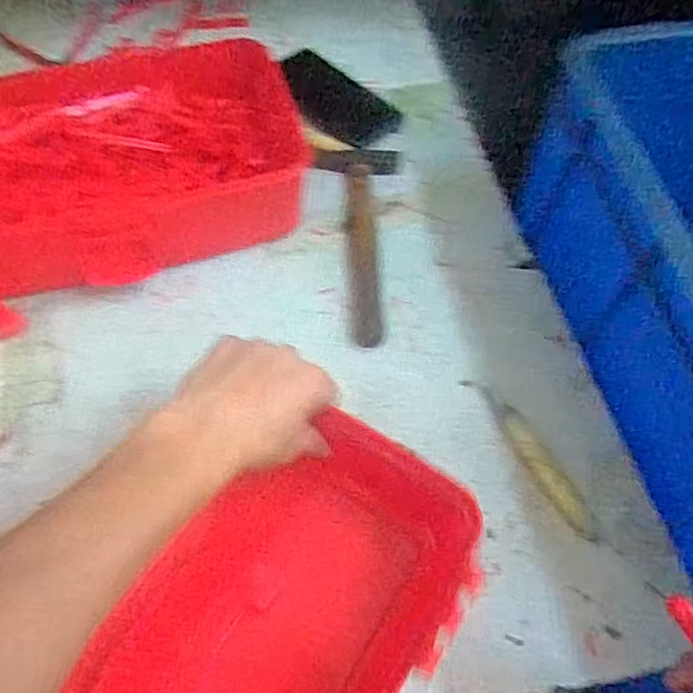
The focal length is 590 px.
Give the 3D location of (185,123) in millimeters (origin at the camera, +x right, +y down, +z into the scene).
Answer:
(-156, -215, 579)

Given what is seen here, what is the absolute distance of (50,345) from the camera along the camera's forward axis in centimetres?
49.5

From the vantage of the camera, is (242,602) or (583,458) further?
(583,458)

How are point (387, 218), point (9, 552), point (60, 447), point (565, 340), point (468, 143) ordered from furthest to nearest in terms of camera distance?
1. point (468, 143)
2. point (387, 218)
3. point (565, 340)
4. point (60, 447)
5. point (9, 552)

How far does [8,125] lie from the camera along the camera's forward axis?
21.30 inches

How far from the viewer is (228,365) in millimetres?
361

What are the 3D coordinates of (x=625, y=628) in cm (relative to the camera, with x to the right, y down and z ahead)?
(19.2, 19.4, 40.6)

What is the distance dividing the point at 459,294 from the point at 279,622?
1.051 ft

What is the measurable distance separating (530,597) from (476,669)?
0.203 ft

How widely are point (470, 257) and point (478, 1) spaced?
0.408 meters

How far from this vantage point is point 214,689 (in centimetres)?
37.3

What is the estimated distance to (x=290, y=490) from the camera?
0.424m

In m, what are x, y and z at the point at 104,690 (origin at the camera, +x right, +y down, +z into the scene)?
(-0.153, 0.218, 0.358)

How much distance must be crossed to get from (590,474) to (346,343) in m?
0.221

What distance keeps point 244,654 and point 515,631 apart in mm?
183

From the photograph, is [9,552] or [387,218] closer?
[9,552]

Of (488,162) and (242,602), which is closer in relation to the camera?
(242,602)

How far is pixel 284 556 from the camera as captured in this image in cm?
40.9

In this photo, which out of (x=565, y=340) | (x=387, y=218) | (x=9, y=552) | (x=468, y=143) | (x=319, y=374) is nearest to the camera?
(x=9, y=552)

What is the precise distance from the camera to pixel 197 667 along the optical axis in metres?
0.377

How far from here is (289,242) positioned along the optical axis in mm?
568

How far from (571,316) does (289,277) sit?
0.253 m

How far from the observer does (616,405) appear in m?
0.486
